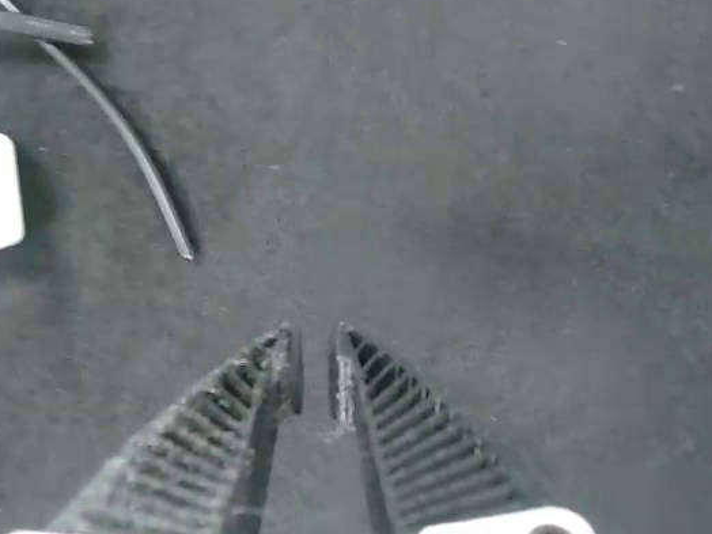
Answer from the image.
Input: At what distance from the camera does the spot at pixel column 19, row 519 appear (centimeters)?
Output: Somewhere near 18 cm.
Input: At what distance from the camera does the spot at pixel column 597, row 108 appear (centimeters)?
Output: Somewhere near 17 cm.
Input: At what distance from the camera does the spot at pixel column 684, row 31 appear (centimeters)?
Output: Somewhere near 16 cm.
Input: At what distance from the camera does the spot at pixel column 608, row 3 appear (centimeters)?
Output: Somewhere near 16 cm.
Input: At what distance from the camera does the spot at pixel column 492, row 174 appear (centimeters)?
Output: Somewhere near 17 cm.
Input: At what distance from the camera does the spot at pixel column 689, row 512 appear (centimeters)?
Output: Somewhere near 19 cm.
